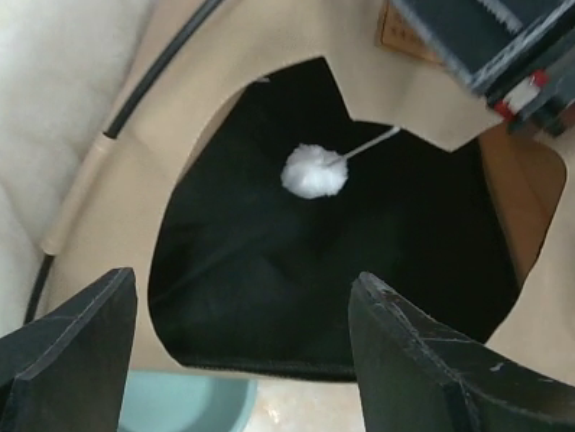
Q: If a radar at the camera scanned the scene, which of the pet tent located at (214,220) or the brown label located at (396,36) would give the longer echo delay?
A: the pet tent
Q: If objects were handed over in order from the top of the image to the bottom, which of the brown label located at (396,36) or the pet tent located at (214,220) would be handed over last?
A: the pet tent
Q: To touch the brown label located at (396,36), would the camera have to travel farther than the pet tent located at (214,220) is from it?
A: no
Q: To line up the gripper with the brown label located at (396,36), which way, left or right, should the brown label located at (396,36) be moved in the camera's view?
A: left
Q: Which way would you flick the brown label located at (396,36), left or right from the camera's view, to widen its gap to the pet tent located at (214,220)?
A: right
